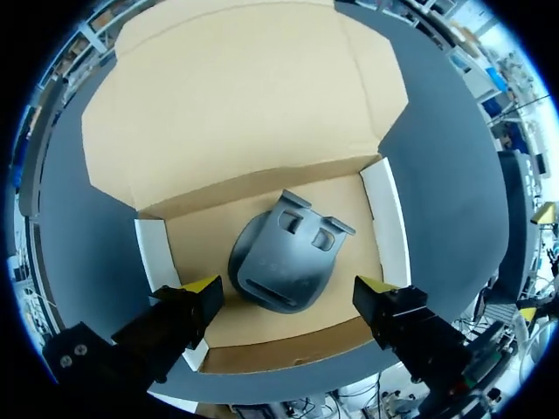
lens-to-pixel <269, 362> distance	121mm.
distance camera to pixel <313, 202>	159mm.
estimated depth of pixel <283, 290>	138mm.
